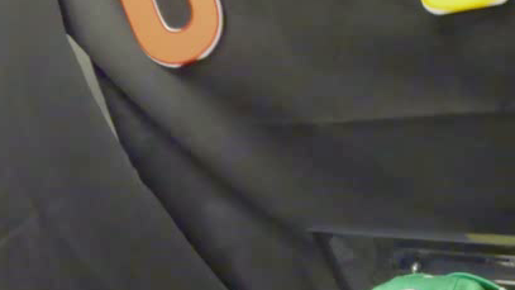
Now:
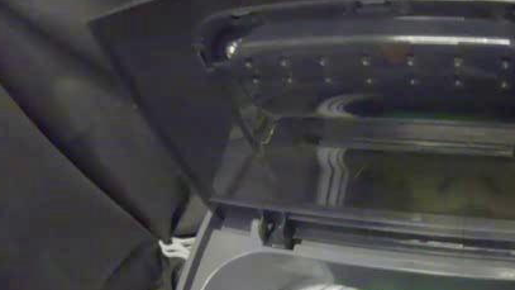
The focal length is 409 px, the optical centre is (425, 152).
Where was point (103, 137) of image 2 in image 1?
[241, 253]
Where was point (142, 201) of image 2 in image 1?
out of view
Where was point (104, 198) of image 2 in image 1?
out of view
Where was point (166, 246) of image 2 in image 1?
out of view
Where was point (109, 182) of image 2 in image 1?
out of view
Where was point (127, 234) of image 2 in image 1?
out of view
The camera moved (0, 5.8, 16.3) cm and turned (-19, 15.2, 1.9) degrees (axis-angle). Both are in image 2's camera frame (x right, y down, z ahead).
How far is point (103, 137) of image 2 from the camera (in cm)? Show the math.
Same point in image 1: (241, 253)
Lens distortion: too large to triangulate
Estimated depth ≈ 72.9 cm
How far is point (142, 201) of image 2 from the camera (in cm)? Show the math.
Same point in image 1: out of view, so can't triangulate
Estimated depth ≈ 89.6 cm
